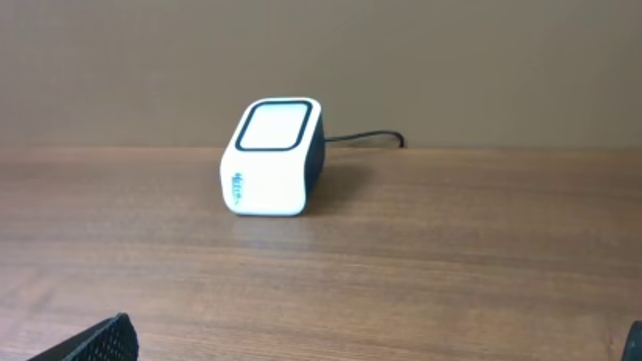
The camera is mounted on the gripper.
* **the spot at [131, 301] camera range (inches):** 17
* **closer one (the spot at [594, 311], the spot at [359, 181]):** spot at [594, 311]
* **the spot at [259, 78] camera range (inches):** 26
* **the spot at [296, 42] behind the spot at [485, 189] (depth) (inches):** 4
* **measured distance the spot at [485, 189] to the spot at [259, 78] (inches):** 12
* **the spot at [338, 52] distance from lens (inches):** 24
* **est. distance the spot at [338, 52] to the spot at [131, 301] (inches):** 14
